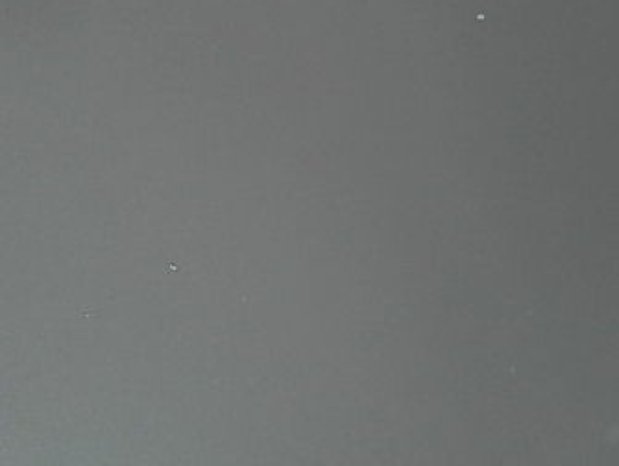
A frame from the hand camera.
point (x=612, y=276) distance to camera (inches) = 16.1
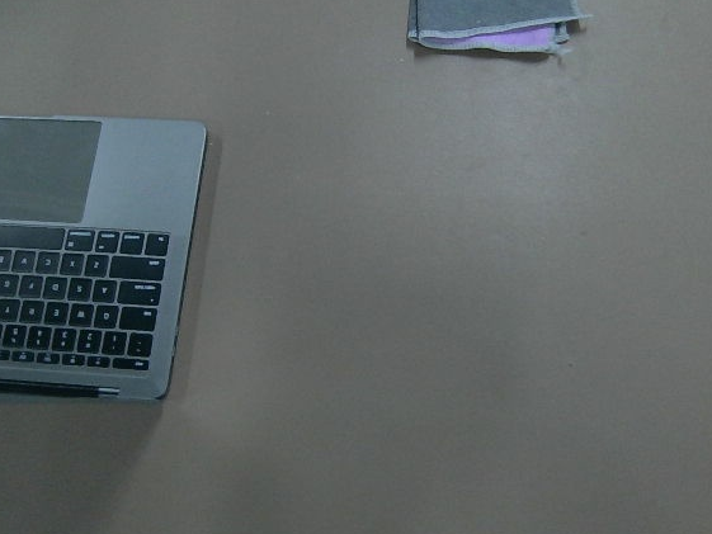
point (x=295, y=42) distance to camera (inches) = 19.0
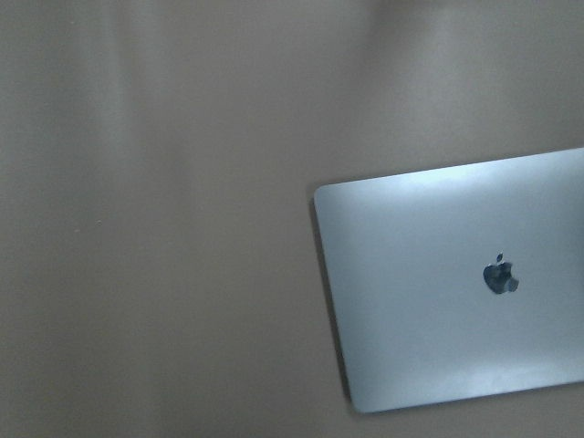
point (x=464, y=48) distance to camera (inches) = 17.4
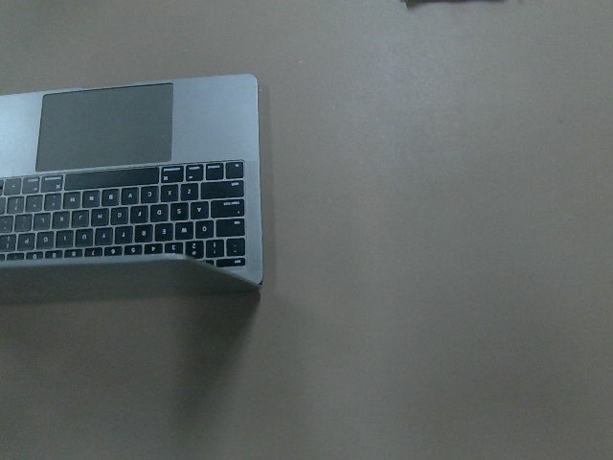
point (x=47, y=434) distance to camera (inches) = 15.1
